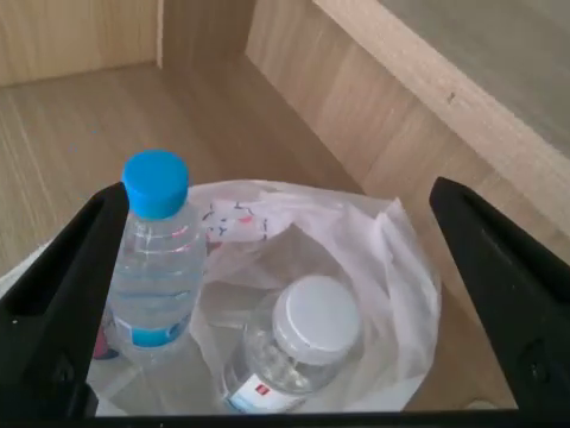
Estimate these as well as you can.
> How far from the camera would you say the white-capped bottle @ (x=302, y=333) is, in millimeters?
168
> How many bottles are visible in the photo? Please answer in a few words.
Two bottles
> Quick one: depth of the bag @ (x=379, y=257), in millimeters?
264
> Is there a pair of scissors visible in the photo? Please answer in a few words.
No, there is not.
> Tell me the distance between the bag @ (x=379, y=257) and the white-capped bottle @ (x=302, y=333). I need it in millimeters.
113
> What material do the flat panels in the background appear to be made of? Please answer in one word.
Wood
